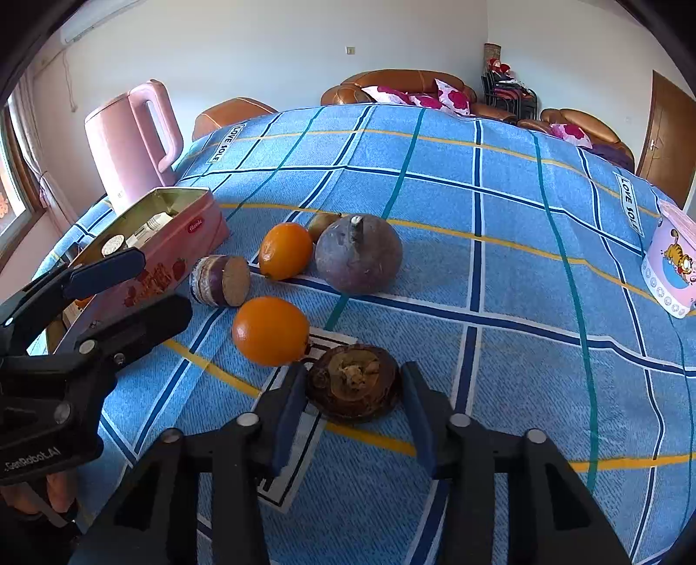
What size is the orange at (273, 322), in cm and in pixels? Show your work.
Physical size ~ 3.5 cm
Edges: (260, 365), (281, 298)
Size in the image = sqrt((281 - 260)**2 + (365 - 298)**2) = 70 px
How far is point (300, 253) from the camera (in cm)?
16.5
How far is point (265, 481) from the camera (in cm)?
9.5
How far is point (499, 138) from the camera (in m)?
0.247
